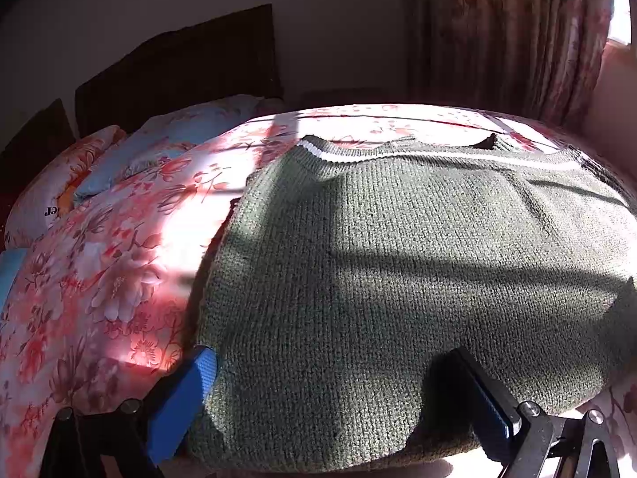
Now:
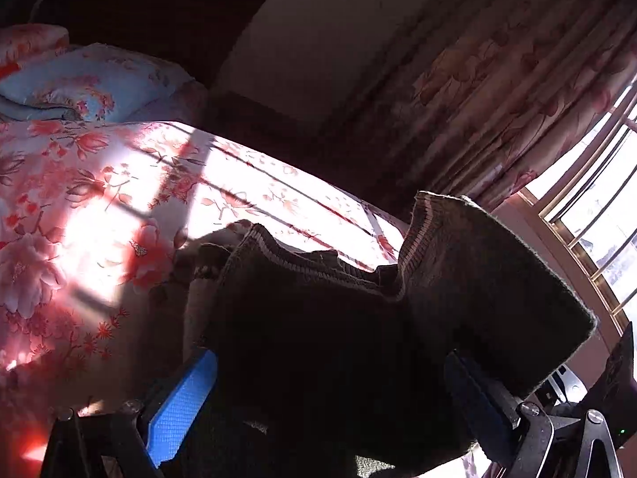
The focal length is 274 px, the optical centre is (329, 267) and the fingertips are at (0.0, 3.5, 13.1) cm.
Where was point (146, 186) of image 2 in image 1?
[241, 169]
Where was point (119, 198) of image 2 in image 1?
[214, 188]
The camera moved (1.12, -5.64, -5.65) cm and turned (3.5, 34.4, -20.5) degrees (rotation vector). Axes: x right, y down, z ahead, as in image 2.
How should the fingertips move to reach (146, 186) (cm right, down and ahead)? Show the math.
Match in image 1: (241, 169)
Lens distortion: large, but it mostly cancels out here
Corrected for the turn = (241, 169) rotated by (-3.5, -34.4, 20.5) degrees = (59, 76)
Disparity in y = 76 − 186 = -110 px
Pixels from centre = 76 − 267 = -191 px
Depth = (focal length × move down − pixels from centre × move ahead) ÷ disparity = (274 × (-5.64) − (-191) × (-5.65)) ÷ (-110) = (-1545.36 − 1079.15) ÷ (-110) = -2624.51 ÷ (-110) = 23.9 cm
Right of the camera ≈ -19.9 cm
Down from the camera ≈ -8.8 cm
From the fingertips = (right, down, depth) − fingertips = (-19.9, -8.8, 23.9) − (0.0, 3.5, 13.1) = (-19.9, -12.3, 10.8) cm
Between the fingers? no
